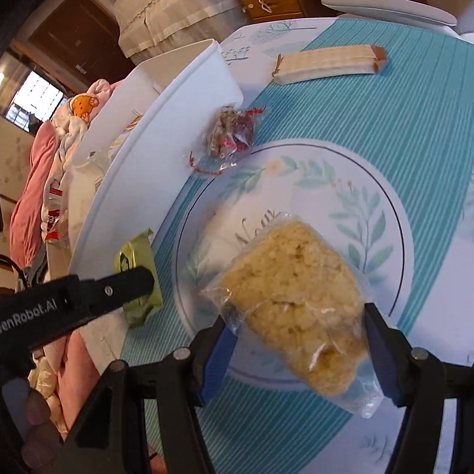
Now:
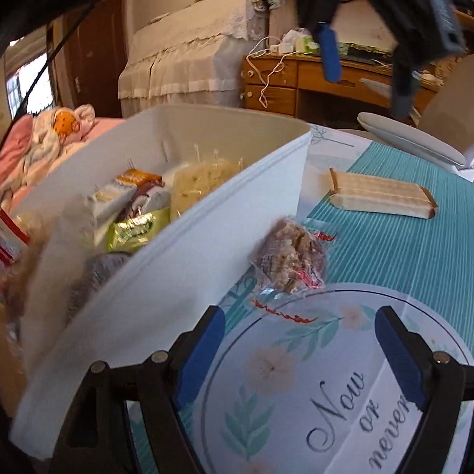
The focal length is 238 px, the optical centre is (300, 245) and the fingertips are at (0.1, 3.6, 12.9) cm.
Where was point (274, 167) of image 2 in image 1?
[189, 79]
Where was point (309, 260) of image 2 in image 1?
[232, 131]
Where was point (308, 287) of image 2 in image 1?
[237, 151]
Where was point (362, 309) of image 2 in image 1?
[282, 159]
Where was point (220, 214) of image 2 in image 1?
[153, 128]
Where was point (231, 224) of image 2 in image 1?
[167, 130]
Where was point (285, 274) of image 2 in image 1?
[215, 146]
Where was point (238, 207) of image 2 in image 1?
[167, 117]
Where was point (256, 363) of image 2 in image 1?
[206, 212]
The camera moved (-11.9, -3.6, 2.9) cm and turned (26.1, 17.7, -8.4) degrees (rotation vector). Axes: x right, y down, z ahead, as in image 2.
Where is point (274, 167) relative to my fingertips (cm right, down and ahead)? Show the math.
Same point in image 1: (189, 79)
Lens distortion: too large to triangulate
Depth by eye: about 13.7 cm
Right of the camera: about -1.5 cm
Down from the camera: about -4.7 cm
Offset = (right, down, depth) - fingertips = (-1.5, -4.7, 13.7) - (0.1, 3.6, 12.9) = (-1.6, -8.3, 0.8) cm
If I closed now, would that point be between the fingertips? no
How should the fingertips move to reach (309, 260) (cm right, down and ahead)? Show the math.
Same point in image 1: (232, 131)
Lens distortion: significant, but it mostly cancels in the depth
Corrected for the turn = (232, 131) rotated by (-26.1, -17.7, 8.4) degrees = (166, 227)
Parallax in x = 166 - 309 = -143 px
Pixels from centre = 166 - 300 = -134 px
Depth = (focal length * move right - pixels from centre * move ahead) / parallax = (238 * (-11.9) - (-134) * 2.9) / (-143) = (-2832.2 - (-388.6)) / (-143) = -2443.6 / (-143) = 17.1 cm
Right of the camera = (x - centre x) * depth / focal length = (309 - 300) * 17.1 / 238 = 0.6 cm
Down from the camera = (y - centre y) * depth / focal length = (260 - 245) * 17.1 / 238 = 1.1 cm
Offset = (right, down, depth) - fingertips = (0.6, 1.1, 17.1) - (0.1, 3.6, 12.9) = (0.5, -2.5, 4.2) cm
If I closed now, would that point be between the fingertips? no
